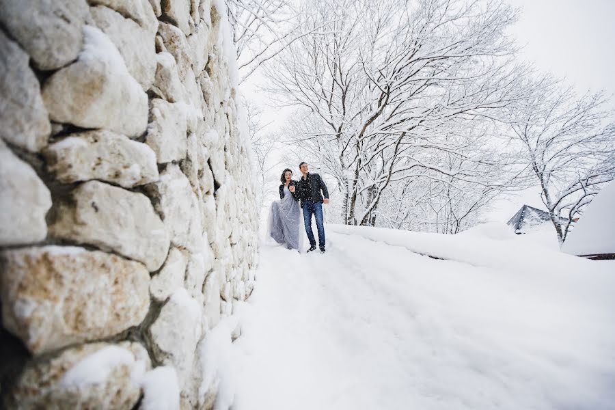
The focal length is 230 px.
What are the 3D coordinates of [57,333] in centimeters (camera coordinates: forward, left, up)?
(50, 54, -27)

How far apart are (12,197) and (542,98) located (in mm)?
8700

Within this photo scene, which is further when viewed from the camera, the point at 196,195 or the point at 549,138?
the point at 549,138

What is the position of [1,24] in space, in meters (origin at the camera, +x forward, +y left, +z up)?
(0.44, 0.59, 0.35)

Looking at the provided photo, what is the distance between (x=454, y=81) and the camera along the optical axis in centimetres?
536

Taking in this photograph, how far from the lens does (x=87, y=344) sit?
0.56 m

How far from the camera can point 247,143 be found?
2.94 m

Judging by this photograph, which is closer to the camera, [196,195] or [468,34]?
[196,195]

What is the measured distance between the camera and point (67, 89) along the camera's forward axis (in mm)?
558

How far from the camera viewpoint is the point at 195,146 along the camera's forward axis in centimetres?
111

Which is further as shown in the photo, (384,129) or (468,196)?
(468,196)

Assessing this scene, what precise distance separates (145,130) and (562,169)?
12410mm

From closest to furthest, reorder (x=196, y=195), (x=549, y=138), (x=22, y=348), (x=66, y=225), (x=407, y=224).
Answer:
1. (x=22, y=348)
2. (x=66, y=225)
3. (x=196, y=195)
4. (x=549, y=138)
5. (x=407, y=224)

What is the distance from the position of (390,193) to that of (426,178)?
1.55 metres

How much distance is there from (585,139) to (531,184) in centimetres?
334

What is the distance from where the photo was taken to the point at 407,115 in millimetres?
6004

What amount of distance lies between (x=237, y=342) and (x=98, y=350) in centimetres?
109

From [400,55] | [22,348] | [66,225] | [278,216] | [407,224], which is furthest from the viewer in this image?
[407,224]

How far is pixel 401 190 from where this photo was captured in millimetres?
10375

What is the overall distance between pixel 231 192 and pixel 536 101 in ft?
25.0

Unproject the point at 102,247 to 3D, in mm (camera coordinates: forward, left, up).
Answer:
(619, 546, -112)

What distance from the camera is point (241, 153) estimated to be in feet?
8.28

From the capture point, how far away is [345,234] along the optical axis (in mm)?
4434
